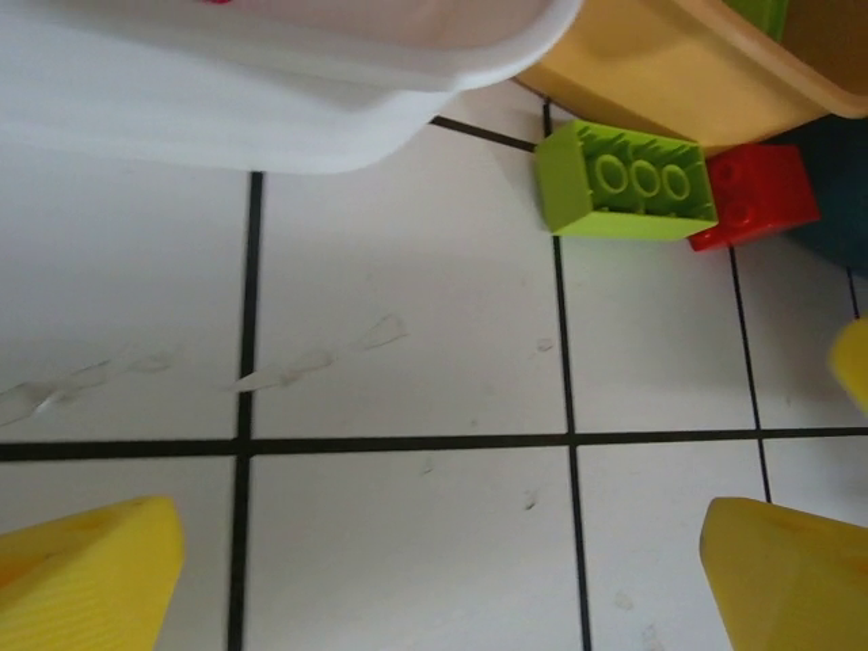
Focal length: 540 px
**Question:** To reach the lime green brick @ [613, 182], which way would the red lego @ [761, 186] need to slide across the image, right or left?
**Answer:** left

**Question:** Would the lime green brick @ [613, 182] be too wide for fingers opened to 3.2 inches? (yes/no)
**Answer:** no

